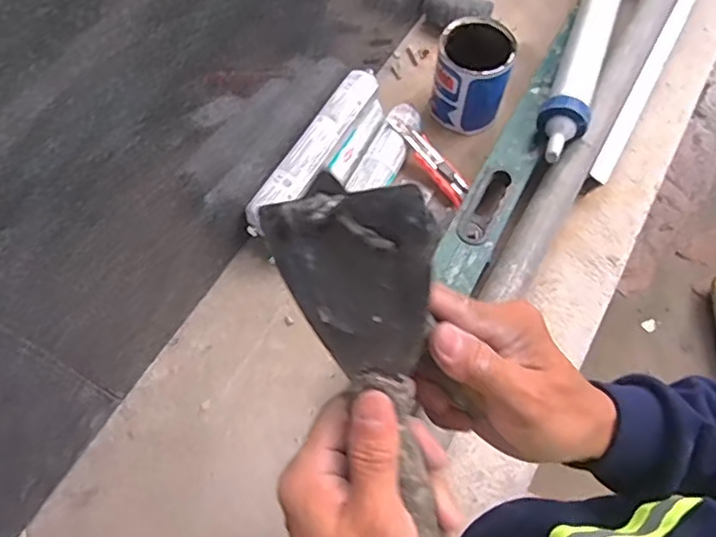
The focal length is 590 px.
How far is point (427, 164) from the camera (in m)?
0.801
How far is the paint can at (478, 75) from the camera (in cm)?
82.7
